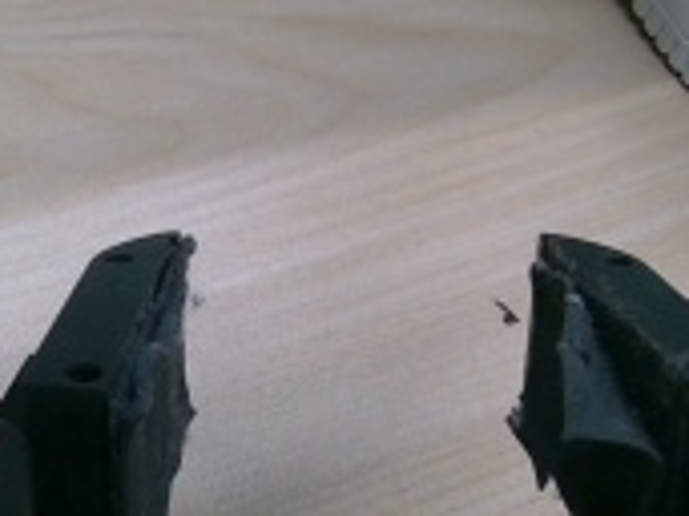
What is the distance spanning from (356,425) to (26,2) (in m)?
0.10

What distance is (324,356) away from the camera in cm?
14.5

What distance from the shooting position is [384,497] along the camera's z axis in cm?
13.5

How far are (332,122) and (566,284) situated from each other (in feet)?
0.29

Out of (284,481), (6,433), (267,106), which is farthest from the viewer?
(267,106)

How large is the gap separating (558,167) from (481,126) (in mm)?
18

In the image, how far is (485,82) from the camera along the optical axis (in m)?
0.20

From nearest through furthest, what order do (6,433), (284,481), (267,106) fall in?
1. (6,433)
2. (284,481)
3. (267,106)

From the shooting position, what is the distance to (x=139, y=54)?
6.69 inches

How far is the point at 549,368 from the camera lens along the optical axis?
0.09 m

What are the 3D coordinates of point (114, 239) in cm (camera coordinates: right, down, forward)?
(-3.9, -0.3, 14.5)

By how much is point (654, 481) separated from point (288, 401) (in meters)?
0.07

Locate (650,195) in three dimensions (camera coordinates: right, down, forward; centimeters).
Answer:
(6.5, -1.3, 19.0)

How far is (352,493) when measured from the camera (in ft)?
0.44

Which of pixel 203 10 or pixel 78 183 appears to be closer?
pixel 78 183

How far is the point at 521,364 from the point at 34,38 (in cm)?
11.0

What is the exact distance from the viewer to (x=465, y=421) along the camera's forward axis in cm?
14.6

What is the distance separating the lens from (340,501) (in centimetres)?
13.2

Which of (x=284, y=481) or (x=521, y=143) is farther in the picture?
(x=521, y=143)

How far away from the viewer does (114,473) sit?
73 millimetres

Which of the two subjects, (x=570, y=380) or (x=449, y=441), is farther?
(x=449, y=441)

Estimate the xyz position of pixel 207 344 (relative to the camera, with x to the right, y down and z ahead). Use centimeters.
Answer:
(-2.2, 1.4, 14.0)

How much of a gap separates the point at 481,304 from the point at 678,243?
0.169 feet
